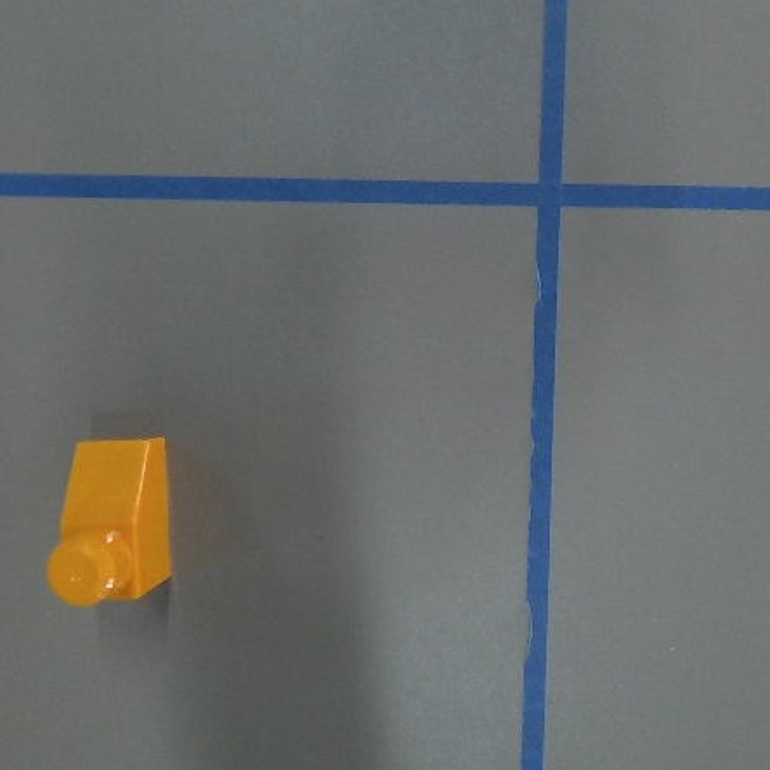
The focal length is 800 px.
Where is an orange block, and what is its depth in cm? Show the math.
Position in the image: (110, 555)
Edge pixels: (61, 524), (166, 520)
Size in pixels = sqrt((166 - 61)^2 + (524 - 520)^2) = 105 px
Physical size: about 4.2 cm
Distance = focal length * physical size / size in pixels = 800 * 4.2 / 105 = 32.0 cm
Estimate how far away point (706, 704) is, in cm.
36.0
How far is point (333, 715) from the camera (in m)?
0.360
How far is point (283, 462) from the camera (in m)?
0.353
